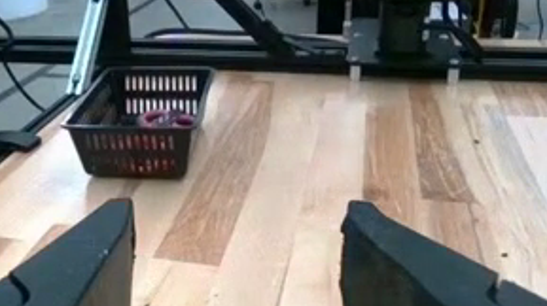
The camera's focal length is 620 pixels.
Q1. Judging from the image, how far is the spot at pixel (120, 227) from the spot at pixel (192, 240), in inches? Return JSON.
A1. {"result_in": 13.8}

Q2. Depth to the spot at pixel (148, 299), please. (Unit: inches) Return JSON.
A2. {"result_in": 14.7}

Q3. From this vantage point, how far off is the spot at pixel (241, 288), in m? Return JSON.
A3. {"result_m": 0.388}

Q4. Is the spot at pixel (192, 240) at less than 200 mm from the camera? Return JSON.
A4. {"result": false}

